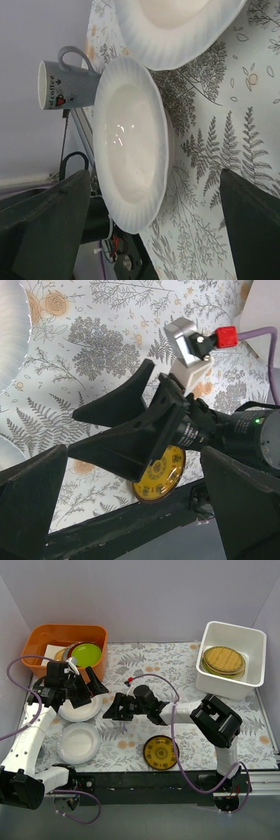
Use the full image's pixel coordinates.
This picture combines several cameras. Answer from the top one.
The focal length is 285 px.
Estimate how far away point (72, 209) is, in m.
0.118
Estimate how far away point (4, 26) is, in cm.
46.5
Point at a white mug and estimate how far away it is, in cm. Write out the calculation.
Location: (60, 83)
Edge pixels: (69, 46), (69, 109)
Apparent size = 109 − 46 = 63 px
True size ≈ 8.7 cm
Distance = focal length × true size / apparent size = 285 × 8.7 / 63 = 39.4 cm
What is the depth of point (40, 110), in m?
0.598
